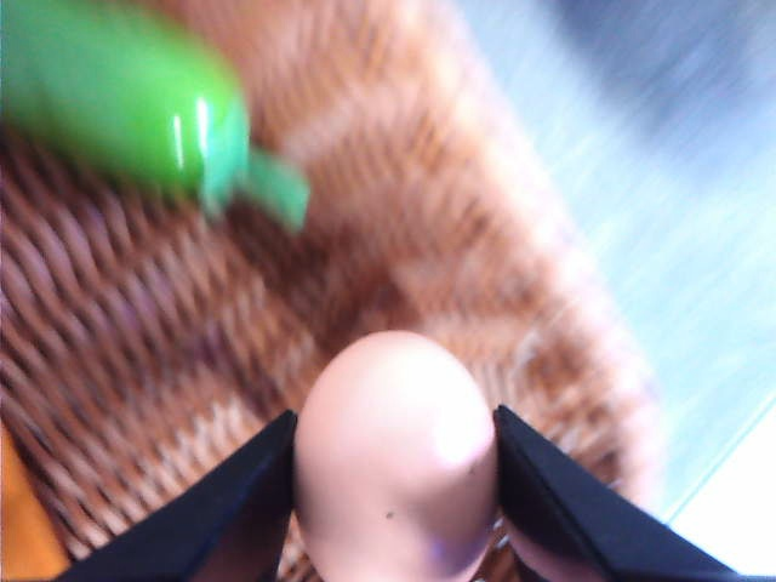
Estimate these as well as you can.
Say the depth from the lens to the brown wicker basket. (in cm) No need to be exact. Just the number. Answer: 15
